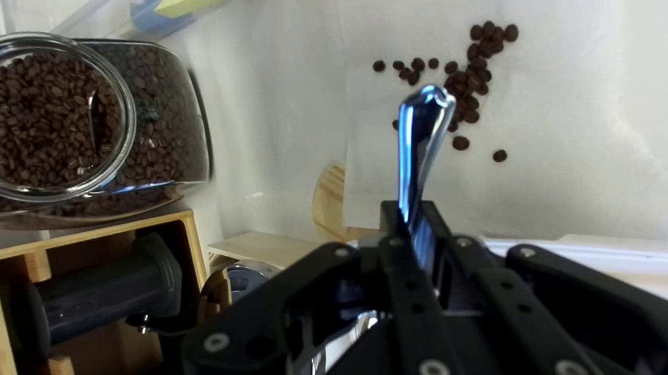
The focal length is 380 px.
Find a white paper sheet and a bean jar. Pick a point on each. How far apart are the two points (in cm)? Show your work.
White paper sheet: at (574, 107), depth ≈ 23.1 cm
Bean jar: at (121, 87), depth ≈ 30.2 cm
Offset in the image plane ≈ 31.4 cm
Depth offset = 30.2 - 23.1 = 7.1 cm
Straight-line distance = √(offset in the image plane² + depth offset²) = √(31.4² + 7.1²) = 32.2 cm
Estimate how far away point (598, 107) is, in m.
0.225
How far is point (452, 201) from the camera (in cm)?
27.8
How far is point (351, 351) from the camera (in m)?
0.085
